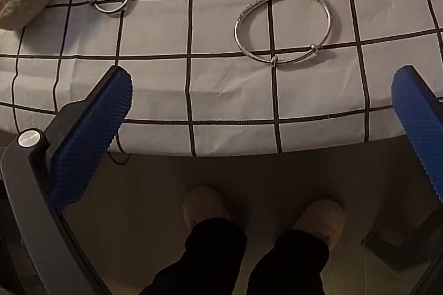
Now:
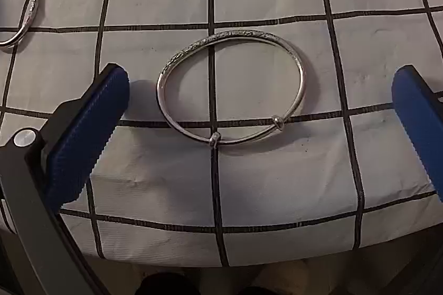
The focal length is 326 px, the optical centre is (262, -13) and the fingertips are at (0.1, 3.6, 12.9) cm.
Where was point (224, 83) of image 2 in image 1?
[279, 24]
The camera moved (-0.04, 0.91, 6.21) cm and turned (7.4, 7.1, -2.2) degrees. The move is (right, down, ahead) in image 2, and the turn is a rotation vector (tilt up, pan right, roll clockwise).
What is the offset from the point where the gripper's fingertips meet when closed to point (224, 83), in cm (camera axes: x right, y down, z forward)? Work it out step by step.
Match in image 1: (279, 24)
Lens distortion: too large to triangulate
Estimated depth ≈ 11.3 cm
Right of the camera = (x - centre x) * depth / focal length = (224 - 262) * 11.3 / 326 = -1.3 cm
Down from the camera = (y - centre y) * depth / focal length = (83 - (-13)) * 11.3 / 326 = 3.3 cm
Offset = (right, down, depth) - fingertips = (-1.3, 3.3, 11.3) - (0.1, 3.6, 12.9) = (-1.4, -0.3, -1.6) cm
Between the fingers? yes
